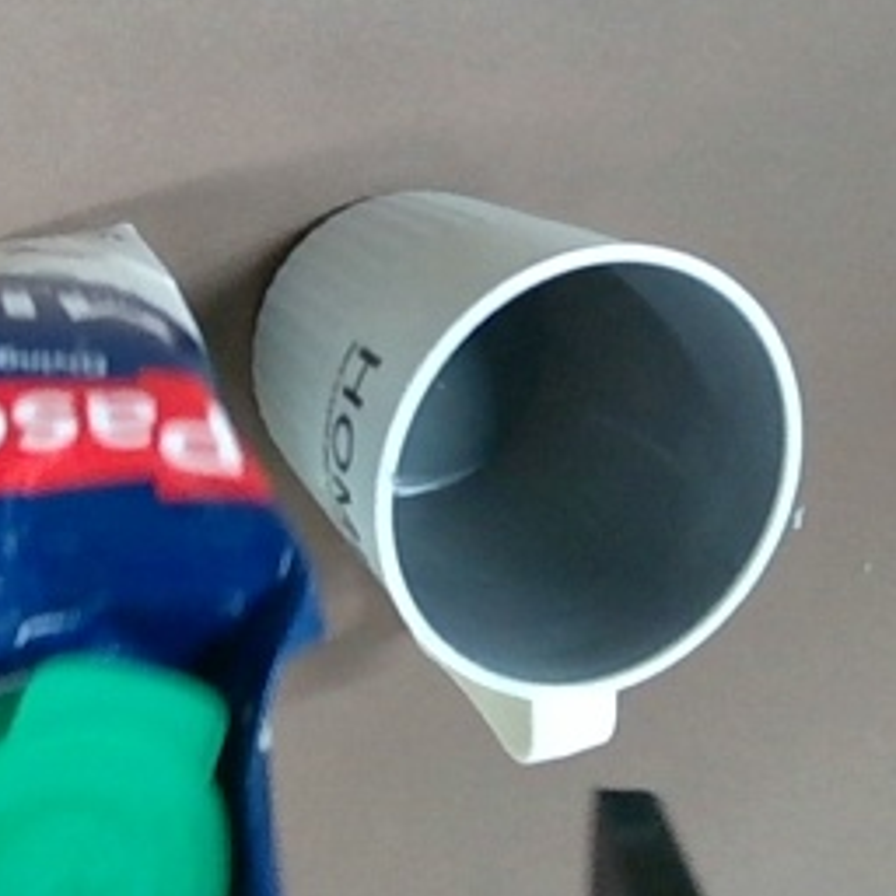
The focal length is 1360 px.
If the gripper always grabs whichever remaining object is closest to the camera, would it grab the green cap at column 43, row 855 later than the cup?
No.
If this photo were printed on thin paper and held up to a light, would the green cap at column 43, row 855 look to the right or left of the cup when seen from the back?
Right.
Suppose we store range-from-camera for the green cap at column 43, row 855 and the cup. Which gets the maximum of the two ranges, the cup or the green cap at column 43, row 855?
The cup.
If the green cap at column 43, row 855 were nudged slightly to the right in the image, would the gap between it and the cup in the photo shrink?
Yes.
